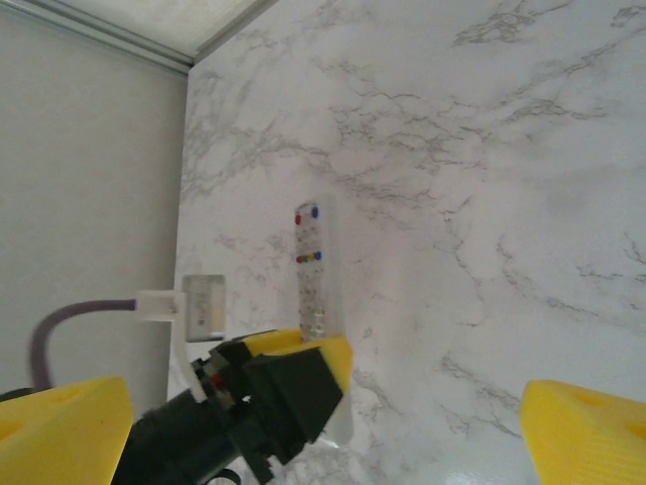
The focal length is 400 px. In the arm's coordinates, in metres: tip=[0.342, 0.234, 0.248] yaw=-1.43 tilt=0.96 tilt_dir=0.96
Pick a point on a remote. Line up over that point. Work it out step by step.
Remote: pixel (310, 273)
Where the gripper would land: (594, 344)
Offset right in the picture ≈ -0.158 m
Offset up in the picture ≈ 0.050 m
Picture right, in the arm's axes = (cos(yaw), sin(yaw)) = (cos(-1.43), sin(-1.43)) = (0.140, -0.990)
Picture up, in the arm's axes = (-sin(yaw), cos(yaw)) = (0.990, 0.140)
Move = offset right * picture right + offset up * picture up = -0.158 * (0.140, -0.990) + 0.050 * (0.990, 0.140) = (0.027, 0.163) m
Goal = tip + move = (0.342, 0.234) + (0.027, 0.163) = (0.369, 0.397) m
Distance to move = sqrt(0.027^2 + 0.163^2) = 0.165 m
Already lined up (within 0.02 m)? 0.165 >= 0.02, so no
